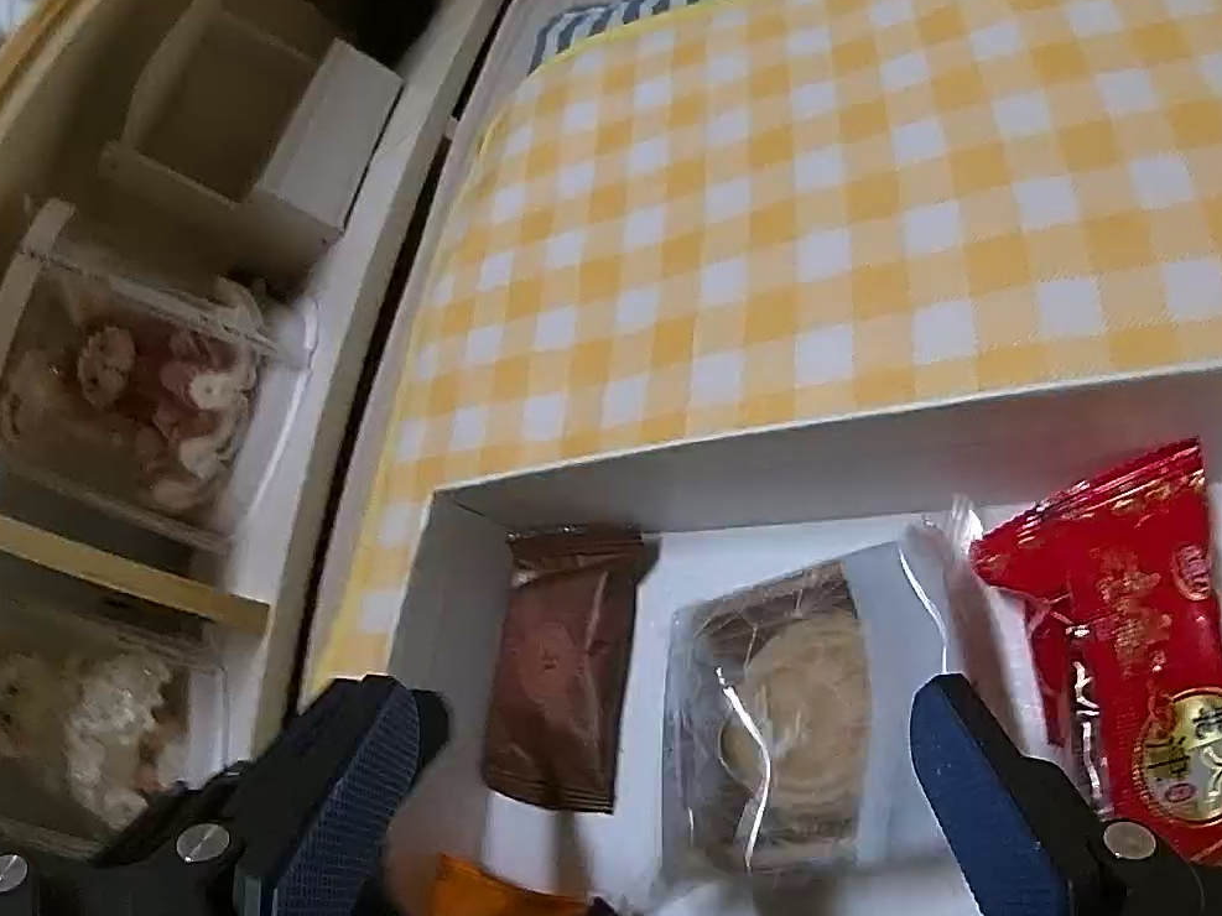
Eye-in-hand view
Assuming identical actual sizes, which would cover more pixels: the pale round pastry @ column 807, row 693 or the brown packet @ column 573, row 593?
The pale round pastry.
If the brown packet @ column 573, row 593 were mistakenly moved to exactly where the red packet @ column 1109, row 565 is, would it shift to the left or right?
Right.
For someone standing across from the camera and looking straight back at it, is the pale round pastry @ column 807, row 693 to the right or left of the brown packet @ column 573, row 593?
Left.
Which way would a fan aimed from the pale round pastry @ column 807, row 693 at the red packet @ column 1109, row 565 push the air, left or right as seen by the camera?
Right.
